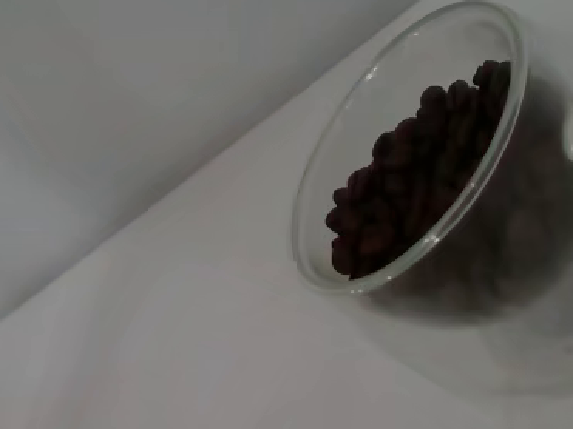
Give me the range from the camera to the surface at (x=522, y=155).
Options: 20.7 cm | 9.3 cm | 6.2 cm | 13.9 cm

20.7 cm

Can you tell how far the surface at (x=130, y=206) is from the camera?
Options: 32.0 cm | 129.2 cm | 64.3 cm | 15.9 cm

64.3 cm

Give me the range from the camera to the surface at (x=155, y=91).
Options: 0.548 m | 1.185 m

0.548 m

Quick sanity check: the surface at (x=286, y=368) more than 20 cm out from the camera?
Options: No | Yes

Yes

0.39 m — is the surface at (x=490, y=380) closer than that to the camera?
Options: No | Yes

Yes

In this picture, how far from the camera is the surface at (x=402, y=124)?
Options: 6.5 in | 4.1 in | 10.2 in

10.2 in

